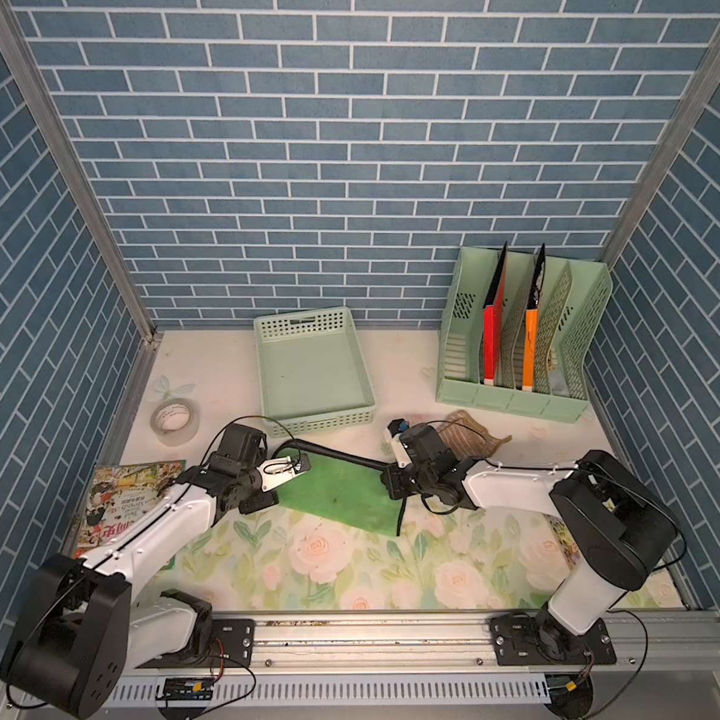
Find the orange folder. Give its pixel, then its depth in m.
(533, 311), 0.849 m
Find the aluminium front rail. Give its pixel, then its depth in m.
(439, 666), 0.735 m
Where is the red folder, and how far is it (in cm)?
(491, 316), 88.0 cm
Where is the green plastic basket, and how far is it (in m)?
(312, 377), 1.127 m
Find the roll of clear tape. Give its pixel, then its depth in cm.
(176, 422), 103.0 cm
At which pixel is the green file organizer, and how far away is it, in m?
(526, 325), 0.864 m
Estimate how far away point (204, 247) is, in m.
1.066
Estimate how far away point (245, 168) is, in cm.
92.1
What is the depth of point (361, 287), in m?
1.160
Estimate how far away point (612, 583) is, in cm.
49.0
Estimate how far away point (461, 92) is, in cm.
81.0
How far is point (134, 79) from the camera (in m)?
0.798
